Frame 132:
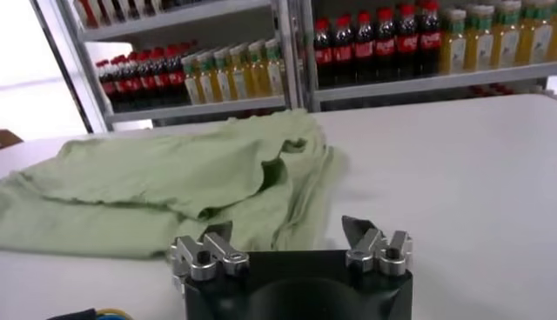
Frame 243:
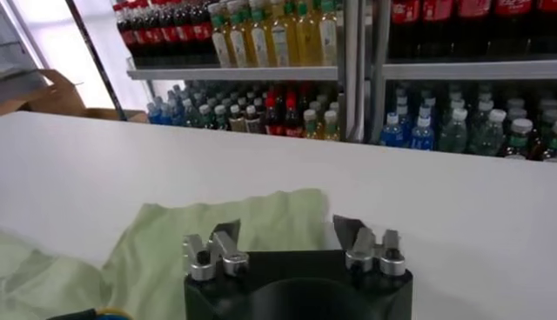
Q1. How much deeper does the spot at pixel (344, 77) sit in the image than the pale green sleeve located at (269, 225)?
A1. 48.3 cm farther.

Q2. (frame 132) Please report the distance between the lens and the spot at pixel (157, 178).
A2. The camera is 39.1 cm from the spot at pixel (157, 178).

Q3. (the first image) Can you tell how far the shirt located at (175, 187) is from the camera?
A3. Estimated at 35.8 cm.

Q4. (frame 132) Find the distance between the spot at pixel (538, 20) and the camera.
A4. I'd say 85.8 cm.

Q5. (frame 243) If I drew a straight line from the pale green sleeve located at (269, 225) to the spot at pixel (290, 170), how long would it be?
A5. Around 7.5 cm.

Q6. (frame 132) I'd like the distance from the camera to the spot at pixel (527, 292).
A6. Estimated at 17.8 cm.

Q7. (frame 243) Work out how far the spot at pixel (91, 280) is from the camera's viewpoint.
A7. Looks like 21.8 cm.

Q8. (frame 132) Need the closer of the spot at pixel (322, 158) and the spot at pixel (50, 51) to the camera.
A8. Pretty sure it's the spot at pixel (322, 158).

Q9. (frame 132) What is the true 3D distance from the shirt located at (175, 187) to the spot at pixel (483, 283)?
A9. ~31.8 cm

